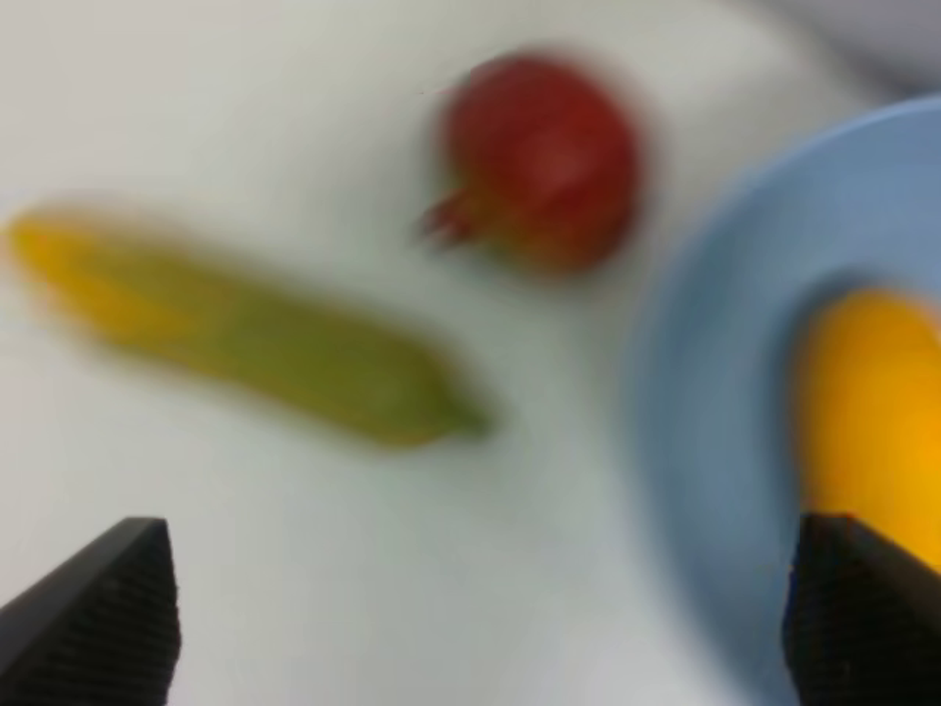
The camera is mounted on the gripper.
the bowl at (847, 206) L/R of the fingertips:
Right
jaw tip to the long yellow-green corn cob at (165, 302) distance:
21cm
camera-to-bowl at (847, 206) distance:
26cm
